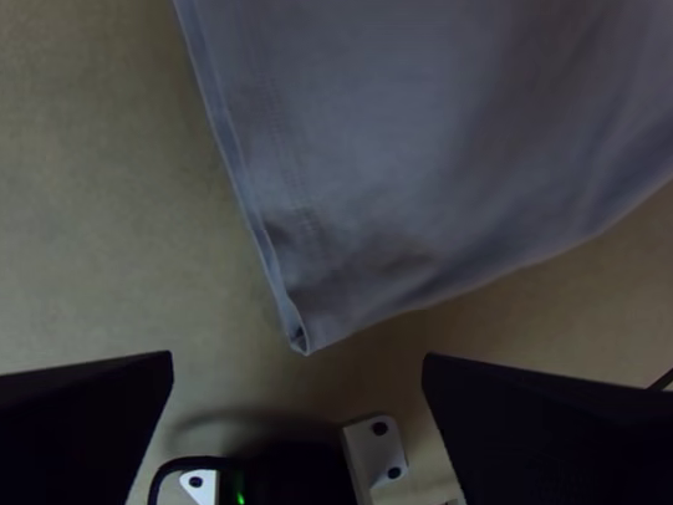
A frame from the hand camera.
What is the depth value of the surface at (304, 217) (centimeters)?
15.1 cm.

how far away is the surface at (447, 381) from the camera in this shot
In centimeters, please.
Estimated at 9.7 cm.

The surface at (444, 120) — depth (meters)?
Somewhere near 0.147 m.

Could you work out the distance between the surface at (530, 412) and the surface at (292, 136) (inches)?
Roughly 4.4 in.

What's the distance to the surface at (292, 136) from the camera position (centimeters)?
The depth is 14.0 cm.

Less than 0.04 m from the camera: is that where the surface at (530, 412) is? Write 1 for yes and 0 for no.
0

